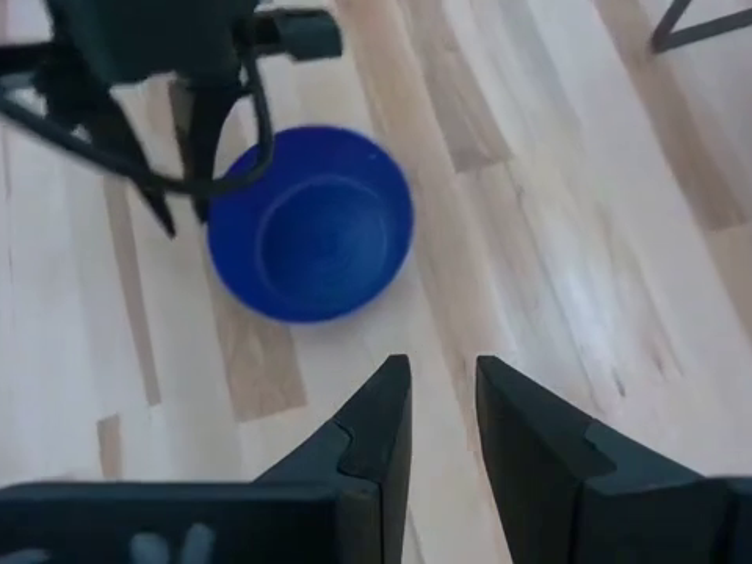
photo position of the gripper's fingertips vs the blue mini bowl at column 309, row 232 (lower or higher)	Lower.
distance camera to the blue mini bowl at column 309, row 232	333 mm.
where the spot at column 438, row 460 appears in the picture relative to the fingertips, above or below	Below.
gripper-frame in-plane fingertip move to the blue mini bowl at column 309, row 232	Left 67 mm and down 29 mm.
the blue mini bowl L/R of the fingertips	Left.
